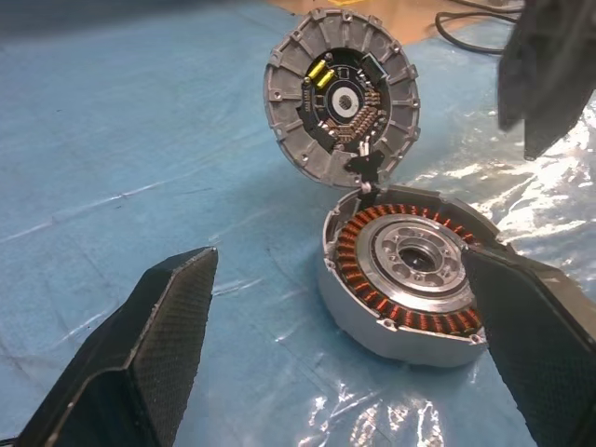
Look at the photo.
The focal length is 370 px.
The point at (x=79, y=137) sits 26.1 centimeters from the camera.
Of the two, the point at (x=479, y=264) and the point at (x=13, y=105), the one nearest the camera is the point at (x=479, y=264).
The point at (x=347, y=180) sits 19.1 centimeters from the camera.
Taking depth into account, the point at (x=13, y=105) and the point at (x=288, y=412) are 30.8 centimeters apart.
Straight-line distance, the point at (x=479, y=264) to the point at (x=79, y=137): 27.5 centimeters.
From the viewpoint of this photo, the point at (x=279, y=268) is 19.7 centimeters away.
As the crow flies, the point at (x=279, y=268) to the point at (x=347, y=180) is 5.9 centimeters.
